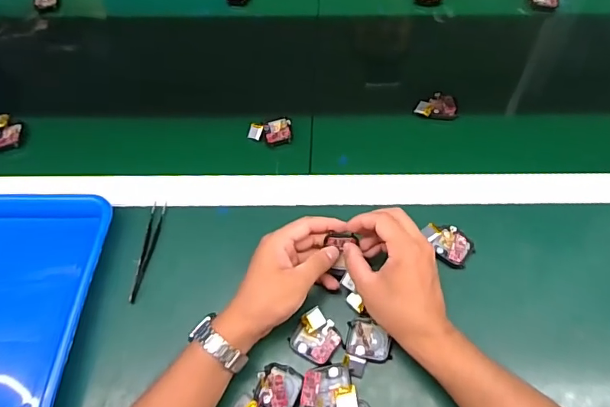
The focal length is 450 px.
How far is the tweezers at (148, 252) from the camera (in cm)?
51.4
